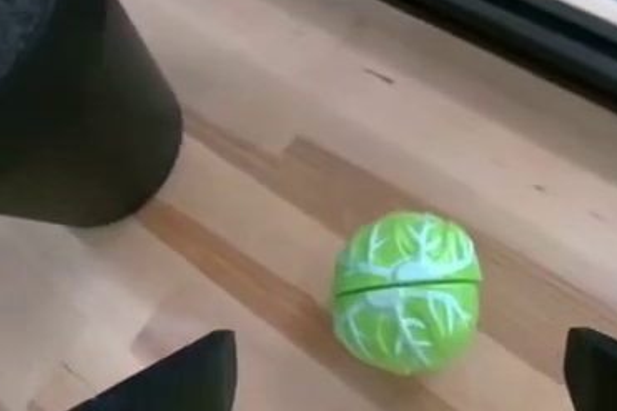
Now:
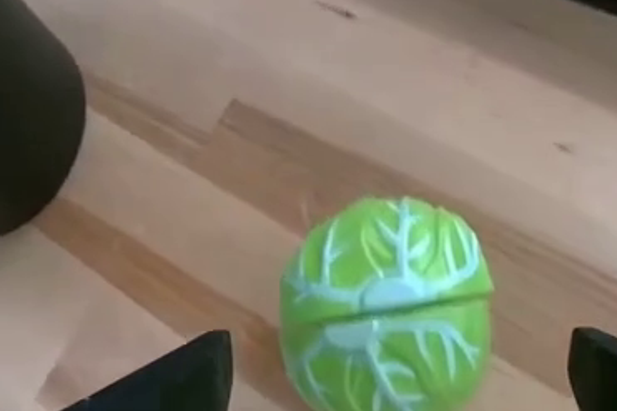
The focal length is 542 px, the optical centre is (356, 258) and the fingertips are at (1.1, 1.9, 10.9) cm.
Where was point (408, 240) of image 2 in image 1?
[426, 238]
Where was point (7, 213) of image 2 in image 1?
[114, 207]
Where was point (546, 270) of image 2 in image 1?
[520, 273]
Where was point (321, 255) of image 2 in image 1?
[368, 244]
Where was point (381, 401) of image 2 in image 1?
[402, 345]
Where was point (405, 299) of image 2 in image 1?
[423, 276]
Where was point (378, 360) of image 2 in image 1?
[402, 316]
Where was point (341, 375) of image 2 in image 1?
[375, 325]
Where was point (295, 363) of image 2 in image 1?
[341, 318]
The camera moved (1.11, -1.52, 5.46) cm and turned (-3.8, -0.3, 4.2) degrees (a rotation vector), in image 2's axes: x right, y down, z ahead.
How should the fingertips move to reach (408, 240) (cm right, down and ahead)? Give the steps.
Match in image 1: (426, 238)
Lens distortion: small
Corrected for the turn = (426, 238) rotated by (3.8, 0.3, -4.2) degrees = (426, 197)
Parallax in y = 197 − 240 = -43 px
Pixels from centre = 197 − 258 = -61 px
Depth = (focal length × move down − pixels from centre × move ahead) ÷ parallax = (542 × (-1.52) − (-61) × 5.46) ÷ (-43) = (-823.84 − (-333.06)) ÷ (-43) = -490.78 ÷ (-43) = 11.4 cm
Right of the camera = (x − centre x) × depth ÷ focal length = (408 − 356) × 11.4 ÷ 542 = 1.1 cm
Down from the camera = (y − centre y) × depth ÷ focal length = (240 − 258) × 11.4 ÷ 542 = -0.4 cm
From the fingertips = (right, down, depth) − fingertips = (1.1, -0.4, 11.4) − (1.1, 1.9, 10.9) = (0.0, -2.3, 0.5) cm
Would the fingertips close on that exact spot? no
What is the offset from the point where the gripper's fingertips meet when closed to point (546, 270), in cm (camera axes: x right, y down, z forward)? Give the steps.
Match in image 1: (520, 273)
Lens distortion: small
Corrected for the turn = (520, 273) rotated by (3.8, 0.3, -4.2) degrees = (523, 225)
Parallax in y = 225 − 270 = -45 px
Pixels from centre = 225 − 258 = -33 px
Depth = (focal length × move down − pixels from centre × move ahead) ÷ parallax = (542 × (-1.52) − (-33) × 5.46) ÷ (-45) = (-823.84 − (-180.18)) ÷ (-45) = -643.66 ÷ (-45) = 14.3 cm
Right of the camera = (x − centre x) × depth ÷ focal length = (546 − 356) × 14.3 ÷ 542 = 5.0 cm
Down from the camera = (y − centre y) × depth ÷ focal length = (270 − 258) × 14.3 ÷ 542 = 0.3 cm
From the fingertips = (right, down, depth) − fingertips = (5.0, 0.3, 14.3) − (1.1, 1.9, 10.9) = (3.9, -1.6, 3.4) cm
Would the fingertips close on that exact spot? no
